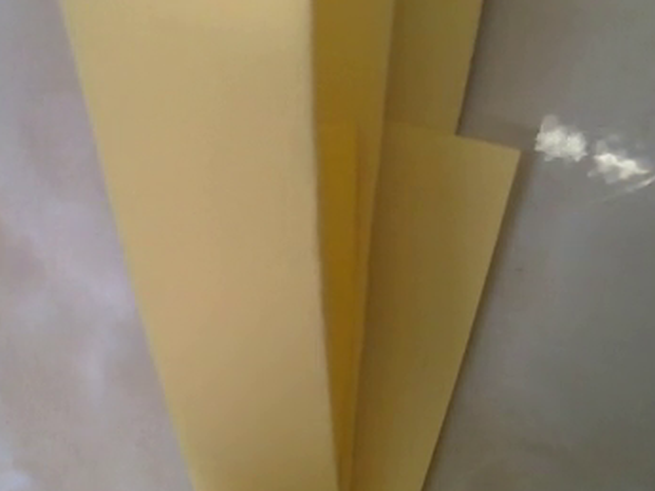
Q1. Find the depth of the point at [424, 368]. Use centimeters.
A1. The point at [424, 368] sits about 7.5cm away.

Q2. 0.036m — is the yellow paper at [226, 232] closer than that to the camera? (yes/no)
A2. no

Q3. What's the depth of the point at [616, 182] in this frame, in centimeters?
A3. 6.7cm from the camera.

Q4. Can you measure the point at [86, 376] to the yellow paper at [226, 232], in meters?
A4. ~0.034m

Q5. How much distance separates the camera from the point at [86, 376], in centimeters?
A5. Looks like 9.9cm.

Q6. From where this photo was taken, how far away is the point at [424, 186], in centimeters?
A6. Close to 7.4cm.

